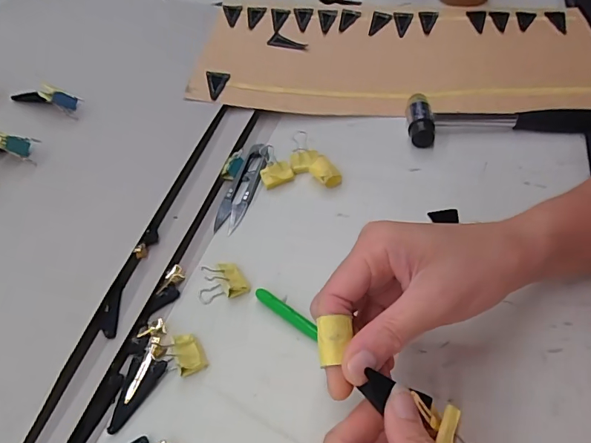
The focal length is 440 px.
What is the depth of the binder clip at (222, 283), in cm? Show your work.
Endpoints: (201, 288), (250, 288)
Physical span ≈ 3.6 cm
Span in pixels = 250 - 201 = 49 px
Depth = focal length · physical span / span in pixels = 440 · 3.6 / 49 = 32.3 cm
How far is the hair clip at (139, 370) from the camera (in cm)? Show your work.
Endpoints: (154, 321), (116, 434)
Physical span ≈ 7.7 cm
Span in pixels = √((154 - 116)² + (434 - 321)²) = 119 px
Depth = focal length · physical span / span in pixels = 440 · 7.7 / 119 = 28.5 cm
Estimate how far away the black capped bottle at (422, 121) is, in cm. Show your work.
Endpoints: (417, 94), (423, 149)
Physical span ≈ 5.4 cm
Span in pixels = √((423 - 417)² + (149 - 94)²) = 55 px
Depth = focal length · physical span / span in pixels = 440 · 5.4 / 55 = 43.2 cm
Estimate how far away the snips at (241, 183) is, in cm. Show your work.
Endpoints: (256, 145), (216, 232)
Physical span ≈ 8.5 cm
Span in pixels = √((256 - 216)² + (232 - 145)²) = 96 px
Depth = focal length · physical span / span in pixels = 440 · 8.5 / 96 = 39.0 cm
